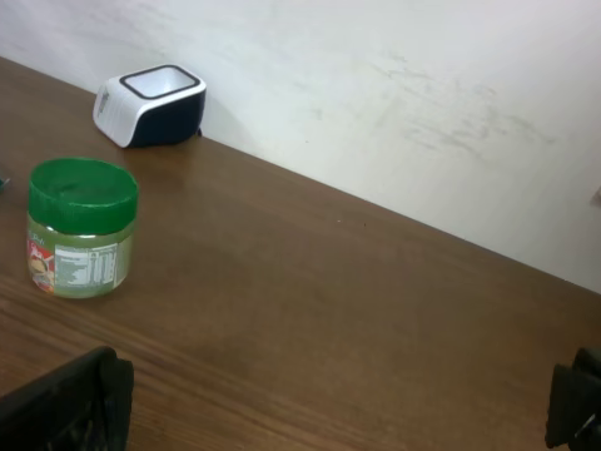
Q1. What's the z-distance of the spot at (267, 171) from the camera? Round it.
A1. 60 centimeters

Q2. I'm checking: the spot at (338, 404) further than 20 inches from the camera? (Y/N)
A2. N

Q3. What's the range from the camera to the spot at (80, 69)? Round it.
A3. 63 centimeters

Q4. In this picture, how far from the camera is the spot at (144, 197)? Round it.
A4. 45 centimeters

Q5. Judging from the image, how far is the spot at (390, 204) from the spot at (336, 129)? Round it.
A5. 14 centimeters

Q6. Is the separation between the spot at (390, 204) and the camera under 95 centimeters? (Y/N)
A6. Y

